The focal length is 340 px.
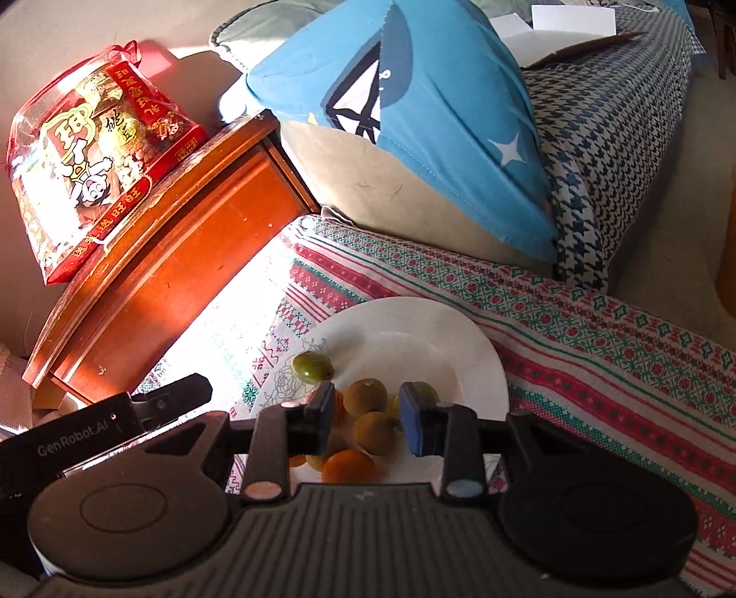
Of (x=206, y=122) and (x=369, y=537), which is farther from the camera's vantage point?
(x=206, y=122)

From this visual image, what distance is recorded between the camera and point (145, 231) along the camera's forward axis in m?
0.328

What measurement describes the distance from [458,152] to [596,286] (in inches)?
8.16

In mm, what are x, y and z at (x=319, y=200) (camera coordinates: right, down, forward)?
(-61, -153, 461)

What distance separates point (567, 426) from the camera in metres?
0.163

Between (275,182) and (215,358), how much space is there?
234 mm

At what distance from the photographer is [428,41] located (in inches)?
5.68

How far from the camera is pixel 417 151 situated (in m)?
0.216

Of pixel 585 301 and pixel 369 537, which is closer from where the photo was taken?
pixel 369 537

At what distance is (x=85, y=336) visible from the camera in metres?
0.333

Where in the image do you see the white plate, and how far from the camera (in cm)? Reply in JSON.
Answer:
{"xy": [478, 340], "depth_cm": 21.5}

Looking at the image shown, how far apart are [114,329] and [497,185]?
0.449 metres

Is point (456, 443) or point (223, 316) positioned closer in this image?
point (456, 443)

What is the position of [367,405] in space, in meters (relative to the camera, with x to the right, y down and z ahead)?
(0.003, 0.062, 0.216)

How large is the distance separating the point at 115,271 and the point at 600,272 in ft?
1.711

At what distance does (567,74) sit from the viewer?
321 mm

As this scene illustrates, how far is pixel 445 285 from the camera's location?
10.38 inches

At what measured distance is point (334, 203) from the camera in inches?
16.64
